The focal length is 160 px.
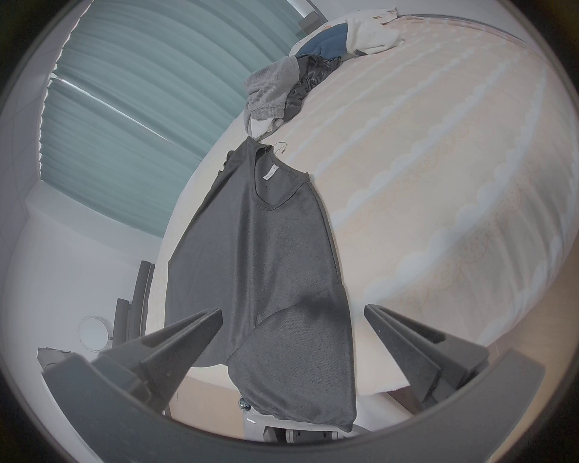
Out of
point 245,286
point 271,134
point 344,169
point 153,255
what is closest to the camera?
point 344,169

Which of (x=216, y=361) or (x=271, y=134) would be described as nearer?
(x=216, y=361)

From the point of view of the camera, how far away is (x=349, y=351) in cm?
9.3

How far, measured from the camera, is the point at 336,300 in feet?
0.37

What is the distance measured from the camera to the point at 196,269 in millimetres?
327

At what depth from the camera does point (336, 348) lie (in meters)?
0.10

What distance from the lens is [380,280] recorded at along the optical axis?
4.01 inches

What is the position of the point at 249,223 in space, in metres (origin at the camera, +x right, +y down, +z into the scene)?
(-0.061, -0.011, 0.241)

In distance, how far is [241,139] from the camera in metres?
0.53

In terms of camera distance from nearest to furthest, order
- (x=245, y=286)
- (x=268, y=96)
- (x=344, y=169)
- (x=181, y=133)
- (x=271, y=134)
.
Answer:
(x=344, y=169), (x=245, y=286), (x=268, y=96), (x=271, y=134), (x=181, y=133)

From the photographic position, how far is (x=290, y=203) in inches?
7.75

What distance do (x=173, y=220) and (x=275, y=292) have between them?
113.9 cm

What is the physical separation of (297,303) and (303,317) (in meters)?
0.02

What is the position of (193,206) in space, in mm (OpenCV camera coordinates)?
(-420, -106, 619)

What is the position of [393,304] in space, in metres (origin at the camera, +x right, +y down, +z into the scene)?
(0.073, 0.051, 0.090)

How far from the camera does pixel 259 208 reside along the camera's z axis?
0.24 metres

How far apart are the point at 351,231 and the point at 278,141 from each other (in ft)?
0.86

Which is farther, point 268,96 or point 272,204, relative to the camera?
point 268,96

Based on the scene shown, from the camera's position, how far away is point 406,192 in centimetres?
11.1

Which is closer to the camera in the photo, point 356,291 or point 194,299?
point 356,291

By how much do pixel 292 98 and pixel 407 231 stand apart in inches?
14.43

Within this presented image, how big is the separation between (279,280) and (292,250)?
0.04m

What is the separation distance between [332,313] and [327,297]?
1.3 centimetres
